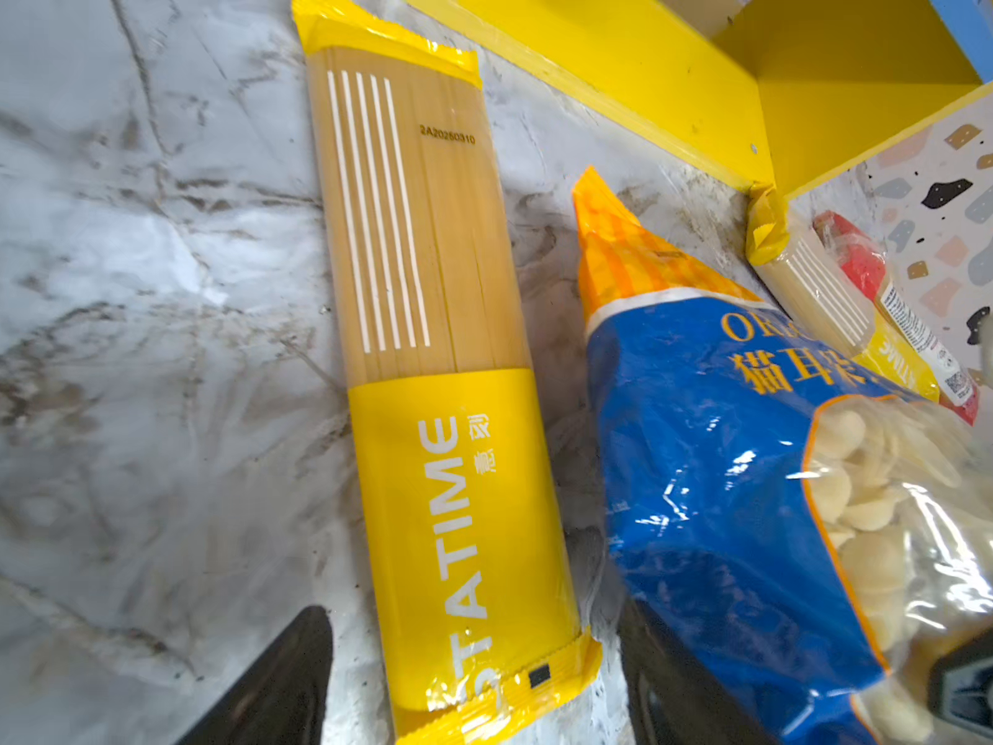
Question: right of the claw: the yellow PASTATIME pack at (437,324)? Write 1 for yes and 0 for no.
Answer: 0

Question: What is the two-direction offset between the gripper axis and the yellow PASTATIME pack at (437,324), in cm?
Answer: Go 1.4 centimeters to the left and 3.6 centimeters up.

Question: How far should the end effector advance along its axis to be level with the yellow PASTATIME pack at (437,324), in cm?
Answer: 9.9 centimeters along the approach axis.

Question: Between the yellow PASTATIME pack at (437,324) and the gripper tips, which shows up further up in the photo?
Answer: In the photo, the yellow PASTATIME pack at (437,324) appears further up.

